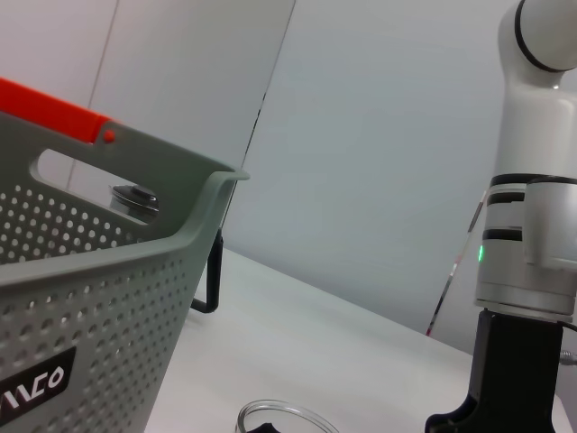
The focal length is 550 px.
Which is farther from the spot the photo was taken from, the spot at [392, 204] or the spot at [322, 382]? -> the spot at [392, 204]
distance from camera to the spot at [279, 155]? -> 92.9cm
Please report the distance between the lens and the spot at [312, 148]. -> 91.4cm
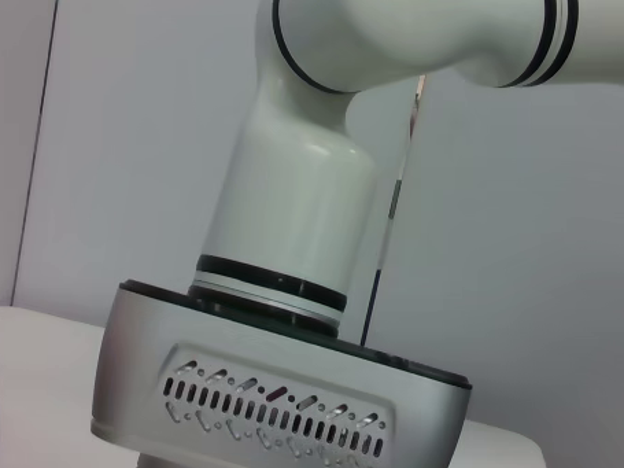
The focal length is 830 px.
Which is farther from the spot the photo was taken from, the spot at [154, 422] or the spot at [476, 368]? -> the spot at [476, 368]
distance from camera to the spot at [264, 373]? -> 29.9cm
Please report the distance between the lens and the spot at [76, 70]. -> 88.4cm
